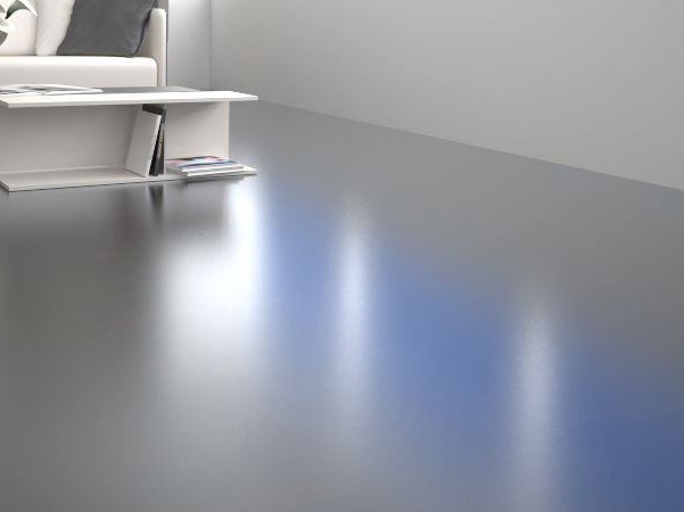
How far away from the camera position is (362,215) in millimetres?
3292

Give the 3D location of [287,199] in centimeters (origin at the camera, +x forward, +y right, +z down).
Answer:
(354, -19, -20)

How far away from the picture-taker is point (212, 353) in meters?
1.99

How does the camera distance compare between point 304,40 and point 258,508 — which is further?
point 304,40

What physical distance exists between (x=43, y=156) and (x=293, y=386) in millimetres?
2419

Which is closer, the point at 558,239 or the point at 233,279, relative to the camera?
the point at 233,279

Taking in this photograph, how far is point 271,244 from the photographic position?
2.88 m

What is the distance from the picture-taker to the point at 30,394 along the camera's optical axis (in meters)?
1.78

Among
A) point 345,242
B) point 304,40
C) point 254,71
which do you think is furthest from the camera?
point 254,71

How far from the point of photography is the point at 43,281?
2462mm

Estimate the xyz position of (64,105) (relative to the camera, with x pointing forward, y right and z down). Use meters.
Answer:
(3.62, -1.01, -0.54)

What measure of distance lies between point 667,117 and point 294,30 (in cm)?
346

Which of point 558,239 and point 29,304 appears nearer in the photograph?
point 29,304

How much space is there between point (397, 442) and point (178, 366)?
0.50m

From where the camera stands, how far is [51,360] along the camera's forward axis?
1.94 m

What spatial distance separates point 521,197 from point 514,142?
1.16 metres

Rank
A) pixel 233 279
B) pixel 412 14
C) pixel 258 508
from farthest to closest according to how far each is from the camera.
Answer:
pixel 412 14 > pixel 233 279 > pixel 258 508

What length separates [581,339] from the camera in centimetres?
210

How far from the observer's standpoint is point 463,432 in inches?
64.7

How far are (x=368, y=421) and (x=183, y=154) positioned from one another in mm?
2701

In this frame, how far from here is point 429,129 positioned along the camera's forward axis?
5.42 m

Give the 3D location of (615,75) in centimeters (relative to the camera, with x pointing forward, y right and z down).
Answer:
(412, 115, -75)

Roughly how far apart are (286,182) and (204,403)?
2201 mm
